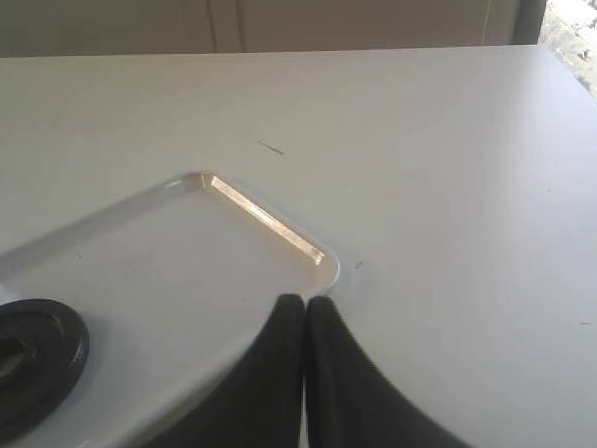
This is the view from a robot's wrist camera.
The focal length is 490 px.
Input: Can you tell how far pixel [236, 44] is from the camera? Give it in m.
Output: 0.782 m
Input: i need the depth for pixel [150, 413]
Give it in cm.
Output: 27.3 cm
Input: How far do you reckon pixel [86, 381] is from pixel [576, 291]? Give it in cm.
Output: 30.4 cm
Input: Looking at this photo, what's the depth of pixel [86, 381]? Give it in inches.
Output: 11.6 in
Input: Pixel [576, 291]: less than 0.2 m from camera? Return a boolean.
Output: false
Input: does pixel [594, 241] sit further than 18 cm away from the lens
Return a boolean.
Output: true
